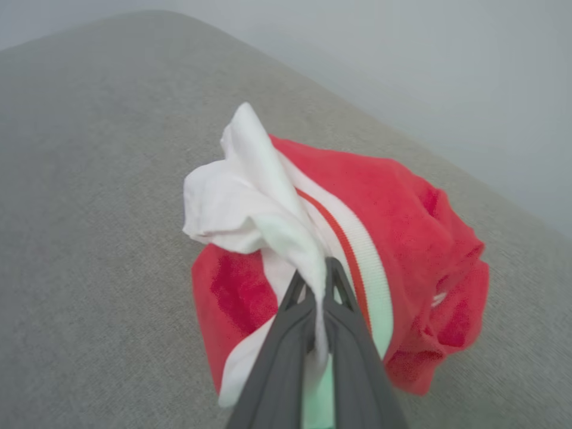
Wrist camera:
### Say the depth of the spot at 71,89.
34.9 centimeters.

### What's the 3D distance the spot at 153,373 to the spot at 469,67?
45.7 centimeters.

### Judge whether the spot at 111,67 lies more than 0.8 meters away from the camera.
Nope.

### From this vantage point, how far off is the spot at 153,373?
17.8 centimeters.

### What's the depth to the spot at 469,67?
35.1 centimeters.

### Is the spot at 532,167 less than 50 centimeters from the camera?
Yep.

